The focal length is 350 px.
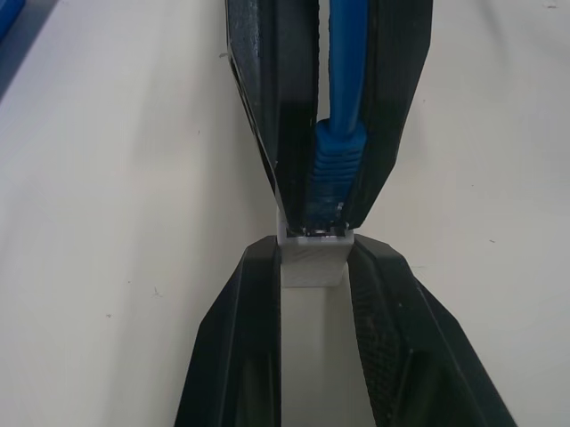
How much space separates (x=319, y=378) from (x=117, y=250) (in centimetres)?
8.0

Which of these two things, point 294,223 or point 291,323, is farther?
point 291,323

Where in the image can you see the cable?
(343, 72)

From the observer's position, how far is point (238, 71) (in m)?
0.065

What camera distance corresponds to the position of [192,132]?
143 mm

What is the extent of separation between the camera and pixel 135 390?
0.101 m

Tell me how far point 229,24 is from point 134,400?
102mm

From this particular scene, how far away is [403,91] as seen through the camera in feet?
0.206

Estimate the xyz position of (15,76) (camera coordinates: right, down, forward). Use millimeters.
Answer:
(-130, -67, 167)

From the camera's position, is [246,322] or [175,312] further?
[175,312]

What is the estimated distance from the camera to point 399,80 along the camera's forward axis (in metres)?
0.062

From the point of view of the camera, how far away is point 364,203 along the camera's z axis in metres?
0.077

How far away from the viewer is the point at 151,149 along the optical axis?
0.141m

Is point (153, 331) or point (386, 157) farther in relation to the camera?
point (153, 331)

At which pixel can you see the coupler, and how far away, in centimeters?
(312, 260), 9.4 centimeters

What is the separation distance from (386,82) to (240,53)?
2.7 centimetres

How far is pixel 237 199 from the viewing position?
0.127 m

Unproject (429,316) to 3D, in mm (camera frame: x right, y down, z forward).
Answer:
(26, 19, 64)

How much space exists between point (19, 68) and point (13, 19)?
0.036 metres
